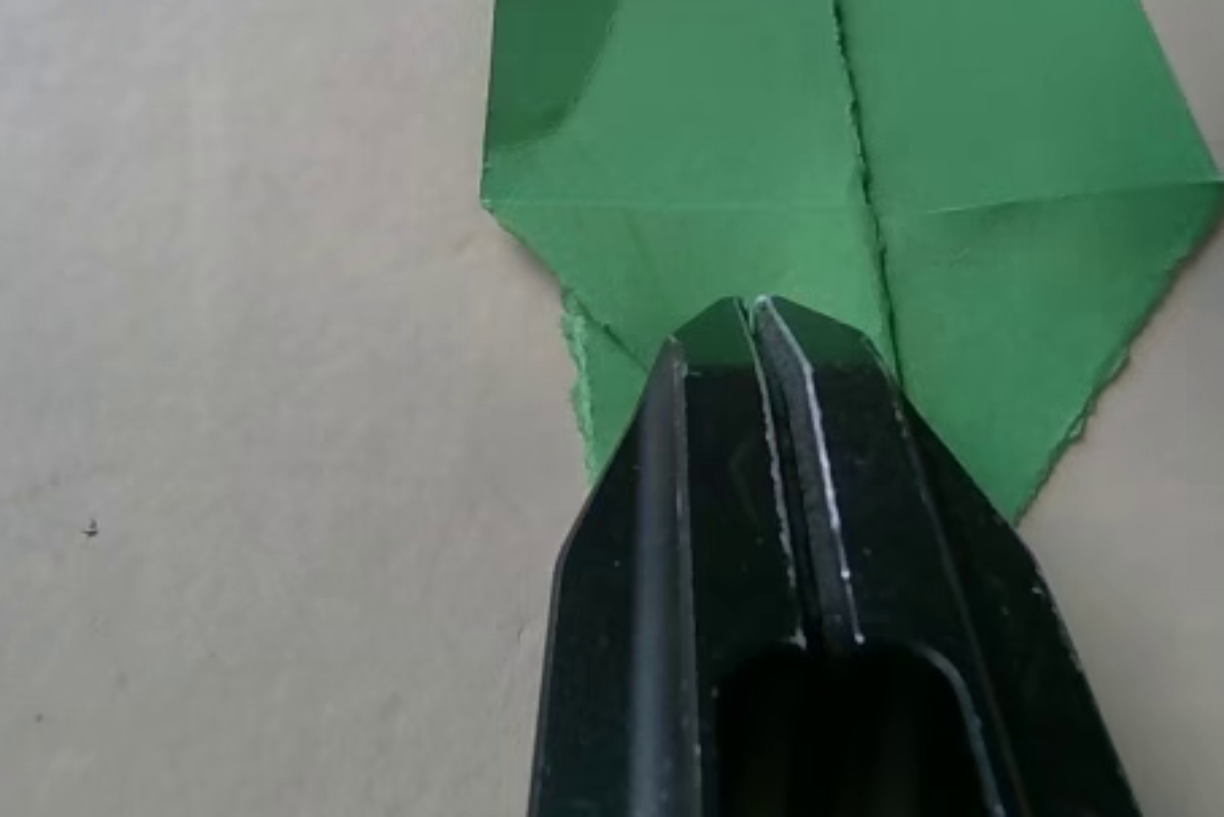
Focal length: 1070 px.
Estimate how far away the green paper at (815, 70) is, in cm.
11.9
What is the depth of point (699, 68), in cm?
12.0
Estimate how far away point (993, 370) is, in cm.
10.5
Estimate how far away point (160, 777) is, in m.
0.09
